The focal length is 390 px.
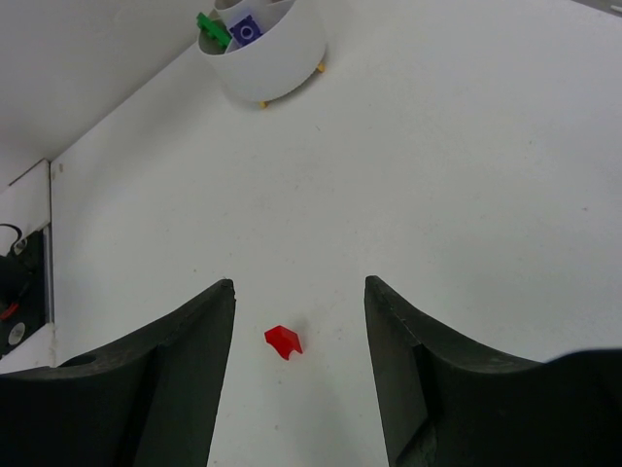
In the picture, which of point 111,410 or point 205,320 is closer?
point 111,410

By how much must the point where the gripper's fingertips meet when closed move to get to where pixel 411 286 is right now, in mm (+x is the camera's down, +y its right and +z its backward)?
(22, 87, -169)

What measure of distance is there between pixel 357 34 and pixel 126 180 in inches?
15.54

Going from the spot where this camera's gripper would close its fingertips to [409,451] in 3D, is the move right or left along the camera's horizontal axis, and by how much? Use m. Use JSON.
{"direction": "right", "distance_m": 0.026}

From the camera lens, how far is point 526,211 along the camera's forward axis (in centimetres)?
30.6

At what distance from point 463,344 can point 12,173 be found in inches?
35.61

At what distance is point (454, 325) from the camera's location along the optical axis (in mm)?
291

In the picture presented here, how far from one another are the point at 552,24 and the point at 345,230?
0.958ft

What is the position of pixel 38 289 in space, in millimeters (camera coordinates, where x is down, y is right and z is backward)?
(75, -386, -534)

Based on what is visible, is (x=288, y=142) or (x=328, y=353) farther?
(x=288, y=142)

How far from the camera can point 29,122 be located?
0.684 meters

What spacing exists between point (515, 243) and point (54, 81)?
75.6cm

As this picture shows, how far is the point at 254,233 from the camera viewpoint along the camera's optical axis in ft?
1.378

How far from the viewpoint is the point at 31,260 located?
0.573 m

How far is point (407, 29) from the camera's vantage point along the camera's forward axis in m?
0.466

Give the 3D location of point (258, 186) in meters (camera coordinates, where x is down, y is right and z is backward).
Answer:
(-0.059, -0.065, -0.452)

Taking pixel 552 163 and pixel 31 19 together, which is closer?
pixel 552 163

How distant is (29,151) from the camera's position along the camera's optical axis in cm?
71.7

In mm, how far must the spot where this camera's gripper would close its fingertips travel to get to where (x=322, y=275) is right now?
212

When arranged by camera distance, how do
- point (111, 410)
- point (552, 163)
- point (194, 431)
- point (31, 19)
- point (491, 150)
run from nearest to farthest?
point (111, 410)
point (194, 431)
point (552, 163)
point (491, 150)
point (31, 19)

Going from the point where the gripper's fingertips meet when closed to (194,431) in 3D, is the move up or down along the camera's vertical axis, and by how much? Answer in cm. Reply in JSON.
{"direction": "down", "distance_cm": 3.1}

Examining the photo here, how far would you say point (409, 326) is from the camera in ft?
0.305

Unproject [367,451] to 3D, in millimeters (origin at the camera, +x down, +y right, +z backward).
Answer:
(156, 40, -276)

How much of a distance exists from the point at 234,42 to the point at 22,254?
0.467m

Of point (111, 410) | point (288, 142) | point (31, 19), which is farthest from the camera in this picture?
point (31, 19)

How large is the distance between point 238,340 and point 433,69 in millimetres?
351

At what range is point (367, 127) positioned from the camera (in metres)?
0.420
